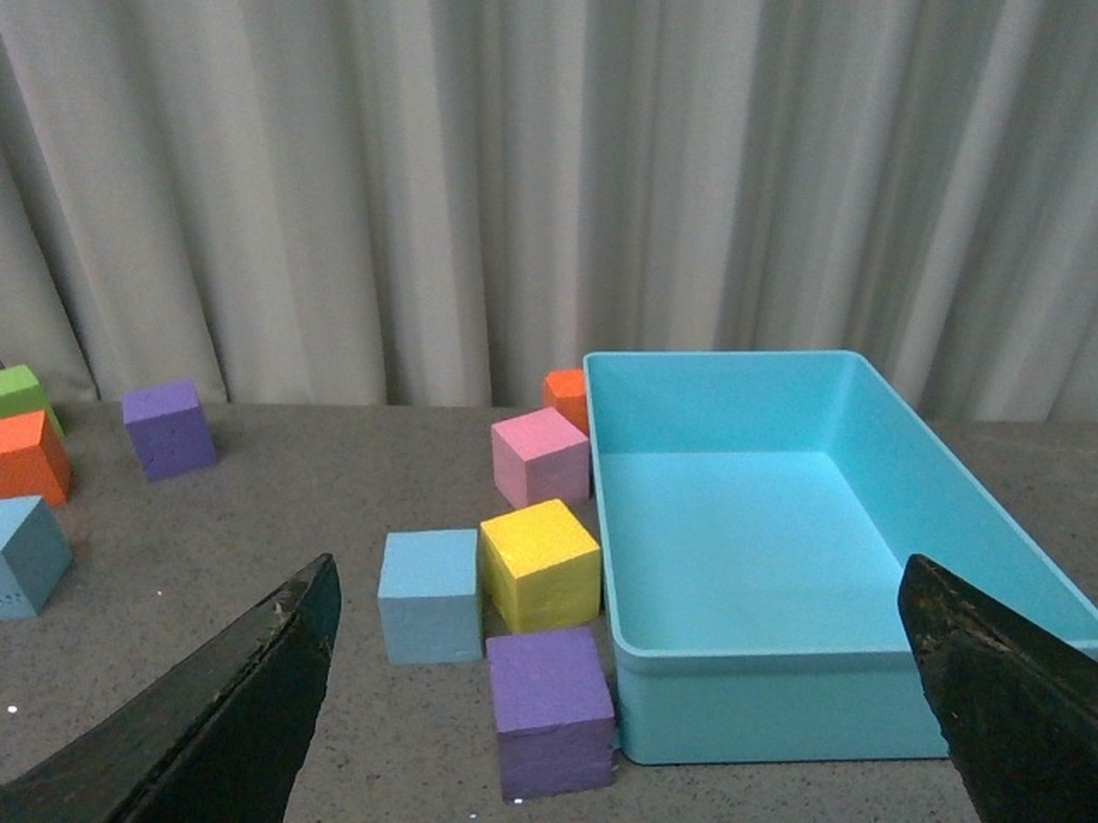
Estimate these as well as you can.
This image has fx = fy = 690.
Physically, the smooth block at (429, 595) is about 0.082 metres in length.
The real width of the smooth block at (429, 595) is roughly 0.058 metres.
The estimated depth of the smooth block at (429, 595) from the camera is 0.406 metres.
